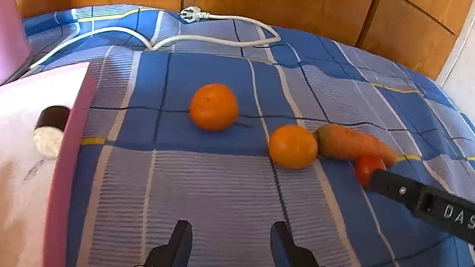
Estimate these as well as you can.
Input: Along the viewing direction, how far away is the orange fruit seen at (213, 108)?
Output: About 18.4 centimeters.
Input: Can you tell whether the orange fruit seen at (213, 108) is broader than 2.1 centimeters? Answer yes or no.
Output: Yes.
